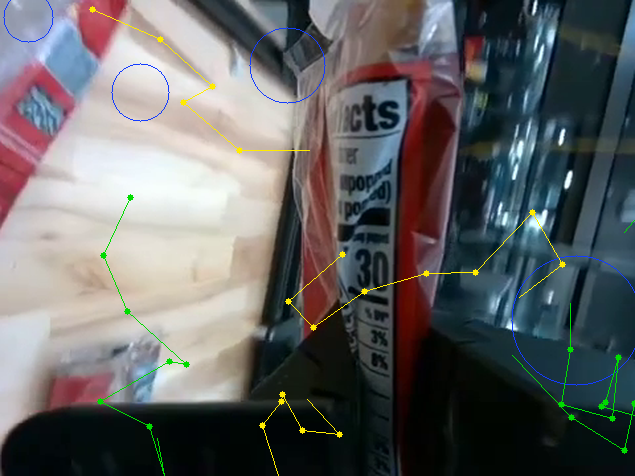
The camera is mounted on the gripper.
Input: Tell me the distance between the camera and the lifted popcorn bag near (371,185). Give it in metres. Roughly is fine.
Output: 0.07m
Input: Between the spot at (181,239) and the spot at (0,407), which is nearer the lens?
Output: The spot at (0,407)
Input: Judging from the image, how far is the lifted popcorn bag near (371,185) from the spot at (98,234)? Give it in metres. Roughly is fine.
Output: 0.29m
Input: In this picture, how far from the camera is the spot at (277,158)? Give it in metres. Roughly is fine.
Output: 0.55m
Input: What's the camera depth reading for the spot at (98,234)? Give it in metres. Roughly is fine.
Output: 0.31m
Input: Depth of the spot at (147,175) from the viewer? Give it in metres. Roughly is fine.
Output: 0.34m
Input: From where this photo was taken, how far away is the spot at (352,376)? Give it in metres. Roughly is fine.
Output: 0.07m
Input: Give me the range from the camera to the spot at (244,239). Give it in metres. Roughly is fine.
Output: 0.51m
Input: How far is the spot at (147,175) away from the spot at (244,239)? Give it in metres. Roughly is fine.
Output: 0.18m
